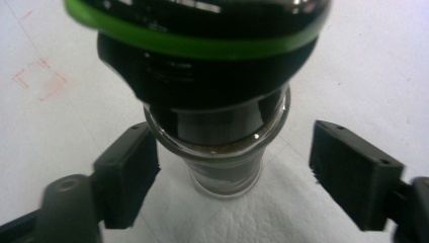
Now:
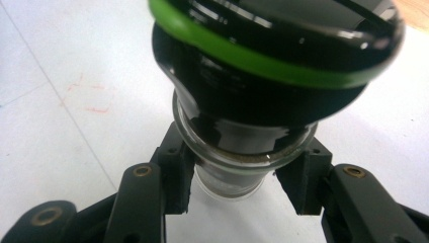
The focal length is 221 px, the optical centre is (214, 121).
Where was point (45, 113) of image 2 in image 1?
out of view
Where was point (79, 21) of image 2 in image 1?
out of view
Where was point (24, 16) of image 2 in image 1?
out of view
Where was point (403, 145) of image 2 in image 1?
out of view
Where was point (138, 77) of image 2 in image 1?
out of view
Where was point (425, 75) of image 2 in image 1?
out of view
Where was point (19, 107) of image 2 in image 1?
out of view
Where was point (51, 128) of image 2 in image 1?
out of view
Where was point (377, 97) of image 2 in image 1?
out of view
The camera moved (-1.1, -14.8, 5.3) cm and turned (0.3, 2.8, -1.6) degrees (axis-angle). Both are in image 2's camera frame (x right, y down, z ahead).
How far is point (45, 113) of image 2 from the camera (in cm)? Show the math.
Match in image 1: out of view, so can't triangulate
Estimated depth ≈ 17.9 cm
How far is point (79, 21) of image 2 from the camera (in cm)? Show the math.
Match in image 1: out of view, so can't triangulate
Estimated depth ≈ 23.1 cm
